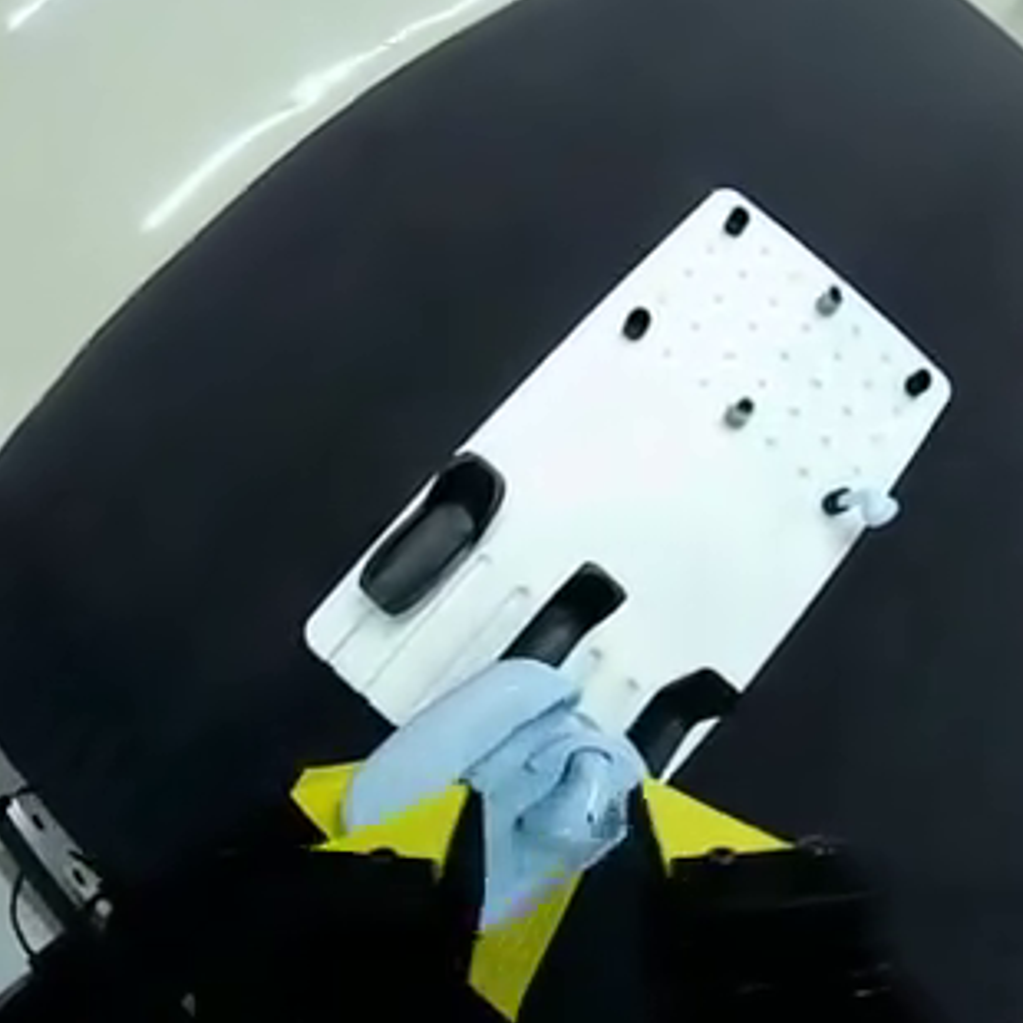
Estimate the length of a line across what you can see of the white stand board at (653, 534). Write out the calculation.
Real span ≈ 15.7 cm
Edges: (510, 399), (774, 648)
Span in the image = sqrt((774 - 510)^2 + (648 - 399)^2) = 363 px
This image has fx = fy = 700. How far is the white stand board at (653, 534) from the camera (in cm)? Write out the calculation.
Distance = focal length * real span / span in the image = 700 * 15.7 / 363 = 30.3 cm
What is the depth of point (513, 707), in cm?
10.5
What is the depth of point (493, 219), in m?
0.313
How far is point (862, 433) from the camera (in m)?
0.311
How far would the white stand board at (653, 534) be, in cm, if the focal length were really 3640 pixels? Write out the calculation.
Distance = focal length * real span / span in the image = 3640 * 15.7 / 363 = 157.4 cm
